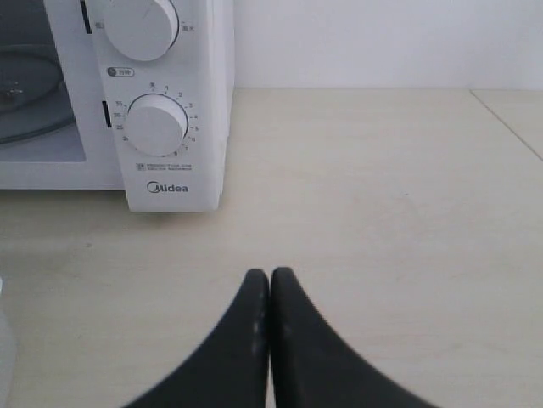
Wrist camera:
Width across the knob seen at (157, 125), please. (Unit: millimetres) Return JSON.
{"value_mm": 44}

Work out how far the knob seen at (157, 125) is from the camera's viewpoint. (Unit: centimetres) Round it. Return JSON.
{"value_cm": 32}

